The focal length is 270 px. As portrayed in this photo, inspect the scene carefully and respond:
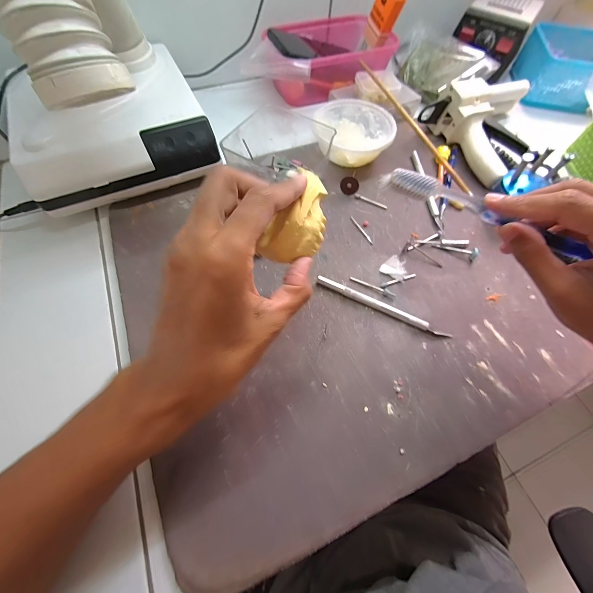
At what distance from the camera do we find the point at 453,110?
367 millimetres

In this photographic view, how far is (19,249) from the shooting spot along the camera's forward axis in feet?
0.967

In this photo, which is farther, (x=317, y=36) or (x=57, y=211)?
(x=317, y=36)

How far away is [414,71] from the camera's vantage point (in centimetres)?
43.0

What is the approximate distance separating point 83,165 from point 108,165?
22 mm

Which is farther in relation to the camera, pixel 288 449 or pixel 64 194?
pixel 64 194

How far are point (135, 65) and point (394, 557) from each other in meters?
0.677

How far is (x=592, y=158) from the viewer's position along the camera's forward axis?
35.2 cm

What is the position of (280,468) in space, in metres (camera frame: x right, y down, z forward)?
(-0.012, 0.133, 0.212)

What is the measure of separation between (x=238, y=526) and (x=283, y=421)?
0.245 feet

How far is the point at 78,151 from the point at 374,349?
0.350 m

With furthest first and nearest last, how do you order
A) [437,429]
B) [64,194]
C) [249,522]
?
1. [64,194]
2. [437,429]
3. [249,522]

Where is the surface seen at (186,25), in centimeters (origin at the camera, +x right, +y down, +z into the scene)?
(-16.8, -41.5, 41.8)

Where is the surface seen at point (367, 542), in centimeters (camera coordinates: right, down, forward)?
(9.8, 33.9, 37.6)

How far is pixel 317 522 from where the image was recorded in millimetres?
197

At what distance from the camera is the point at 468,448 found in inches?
8.75

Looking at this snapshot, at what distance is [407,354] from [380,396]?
4.8 centimetres

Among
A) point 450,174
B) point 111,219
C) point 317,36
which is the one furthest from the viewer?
point 317,36

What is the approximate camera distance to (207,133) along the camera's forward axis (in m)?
0.303

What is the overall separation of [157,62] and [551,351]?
0.541 metres

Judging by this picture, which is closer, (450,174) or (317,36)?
(450,174)

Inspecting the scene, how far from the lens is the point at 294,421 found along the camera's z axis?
0.226 m

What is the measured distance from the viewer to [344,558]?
0.375m
